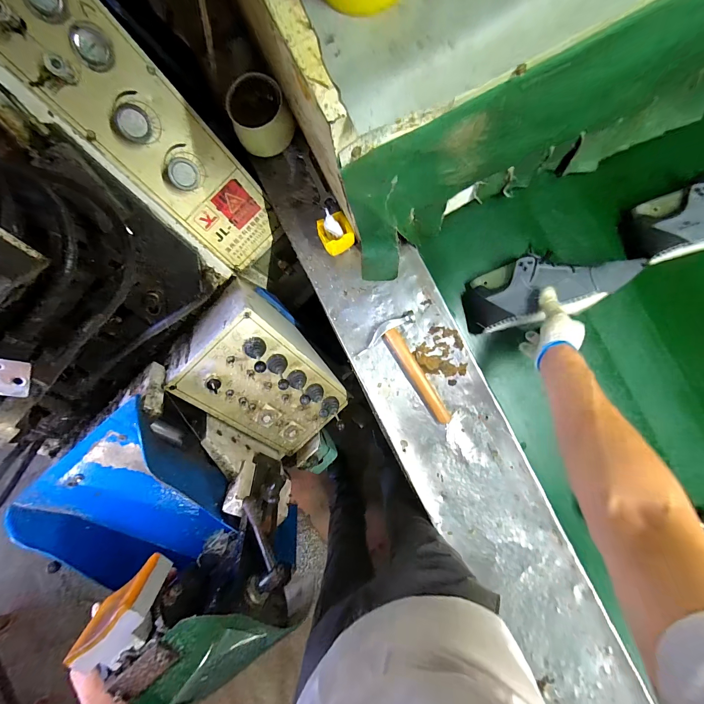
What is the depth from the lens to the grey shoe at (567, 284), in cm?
62.7
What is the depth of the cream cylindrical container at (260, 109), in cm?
64.5
